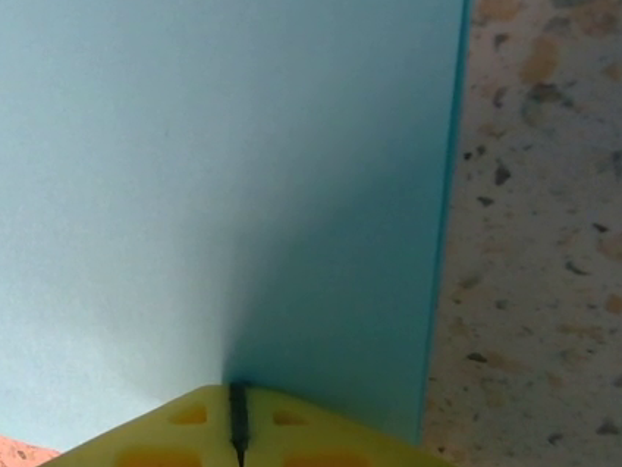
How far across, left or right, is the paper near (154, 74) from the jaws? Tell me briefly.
0.012 m left to line up with the paper near (154, 74).
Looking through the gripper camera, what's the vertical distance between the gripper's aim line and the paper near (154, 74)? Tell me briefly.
Estimate: 0.055 m up.
